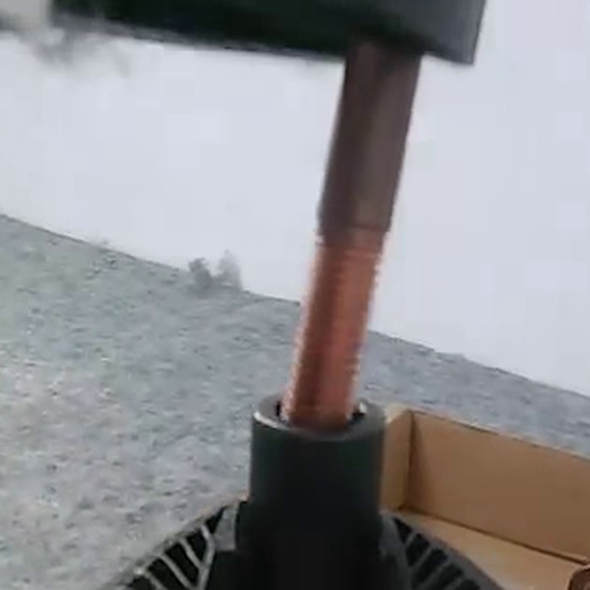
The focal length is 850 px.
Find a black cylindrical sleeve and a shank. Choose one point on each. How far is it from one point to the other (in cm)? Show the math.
Black cylindrical sleeve: pixel (313, 504), depth ≈ 11.1 cm
Shank: pixel (345, 259), depth ≈ 10.7 cm
Gap across the image ≈ 3.2 cm
Depth gap = 11.1 − 10.7 = 0.4 cm
Distance = √(gap across the image² + depth gap²) = √(3.2² + 0.4²) = 3.2 cm
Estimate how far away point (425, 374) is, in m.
0.432
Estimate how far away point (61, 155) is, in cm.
54.9
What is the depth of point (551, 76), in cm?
39.0
